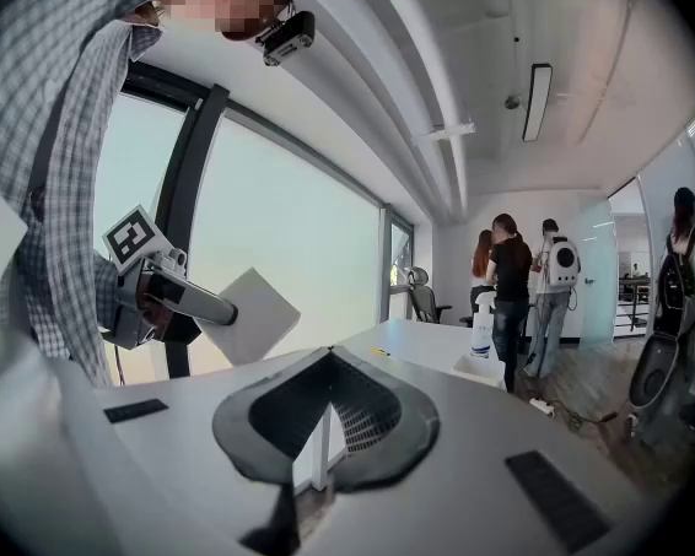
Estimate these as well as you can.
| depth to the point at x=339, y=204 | 1.4 meters |
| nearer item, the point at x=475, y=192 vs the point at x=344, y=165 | The point at x=344, y=165 |
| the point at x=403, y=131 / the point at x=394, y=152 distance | 0.2 meters |
